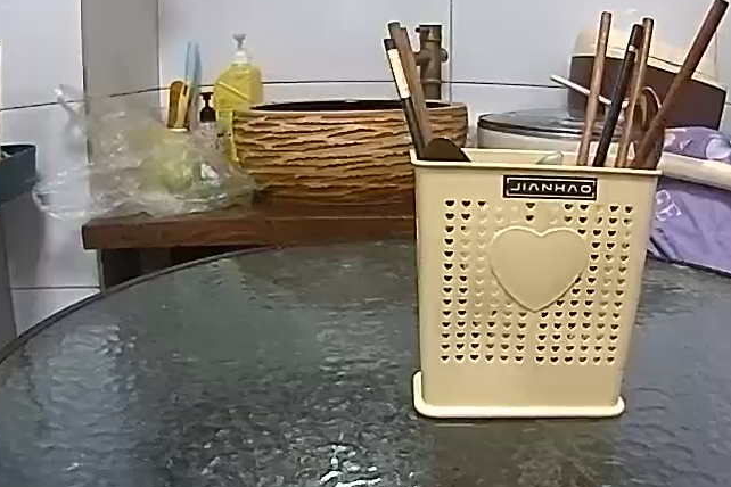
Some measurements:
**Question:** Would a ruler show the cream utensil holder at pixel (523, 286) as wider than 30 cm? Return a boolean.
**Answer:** False

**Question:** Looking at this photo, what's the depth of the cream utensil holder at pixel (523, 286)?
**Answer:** 38.7 cm.

